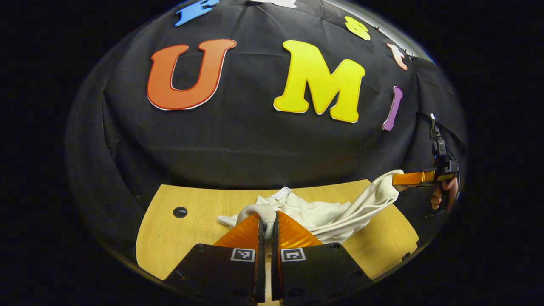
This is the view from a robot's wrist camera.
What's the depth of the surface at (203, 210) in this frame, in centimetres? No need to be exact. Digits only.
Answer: 36
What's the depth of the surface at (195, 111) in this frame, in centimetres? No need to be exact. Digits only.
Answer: 34
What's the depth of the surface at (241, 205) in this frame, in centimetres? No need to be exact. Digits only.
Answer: 43
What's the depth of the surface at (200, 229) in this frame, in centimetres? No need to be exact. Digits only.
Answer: 29
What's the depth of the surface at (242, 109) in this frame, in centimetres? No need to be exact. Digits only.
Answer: 36
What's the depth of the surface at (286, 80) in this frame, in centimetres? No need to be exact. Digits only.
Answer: 34
